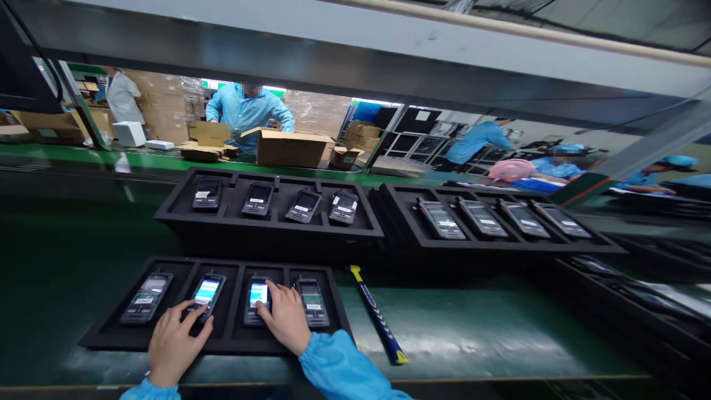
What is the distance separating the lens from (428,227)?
0.519 metres

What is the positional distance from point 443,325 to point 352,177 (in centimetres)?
126.4

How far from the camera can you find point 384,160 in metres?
1.839

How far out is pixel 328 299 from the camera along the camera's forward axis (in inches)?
17.46

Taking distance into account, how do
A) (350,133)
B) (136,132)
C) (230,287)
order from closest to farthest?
(230,287) < (136,132) < (350,133)

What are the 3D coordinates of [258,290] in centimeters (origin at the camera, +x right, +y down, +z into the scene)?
(-20.9, 28.2, 36.9)

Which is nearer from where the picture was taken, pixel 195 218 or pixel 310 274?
pixel 195 218

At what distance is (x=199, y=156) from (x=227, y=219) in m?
1.103

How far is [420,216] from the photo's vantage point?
1.758ft

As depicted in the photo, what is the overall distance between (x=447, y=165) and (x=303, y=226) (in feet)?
15.903

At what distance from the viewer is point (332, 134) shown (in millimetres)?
3445

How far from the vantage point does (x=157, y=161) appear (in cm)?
93.2

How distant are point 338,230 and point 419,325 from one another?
0.363 m

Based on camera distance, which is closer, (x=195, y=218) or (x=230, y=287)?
(x=195, y=218)

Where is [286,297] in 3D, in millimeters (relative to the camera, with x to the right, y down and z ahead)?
(-138, 278, 366)

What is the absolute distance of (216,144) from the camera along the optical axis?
3.424ft

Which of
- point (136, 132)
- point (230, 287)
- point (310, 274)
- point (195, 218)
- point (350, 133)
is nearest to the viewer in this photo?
point (195, 218)

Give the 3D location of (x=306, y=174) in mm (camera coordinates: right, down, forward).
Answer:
(-378, -279, 1459)

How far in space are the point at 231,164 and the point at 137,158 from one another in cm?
84.8

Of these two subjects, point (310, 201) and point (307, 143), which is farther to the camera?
point (307, 143)

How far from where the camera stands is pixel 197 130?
984 millimetres

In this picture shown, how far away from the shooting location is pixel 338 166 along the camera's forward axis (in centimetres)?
164.2

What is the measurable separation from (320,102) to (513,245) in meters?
3.547
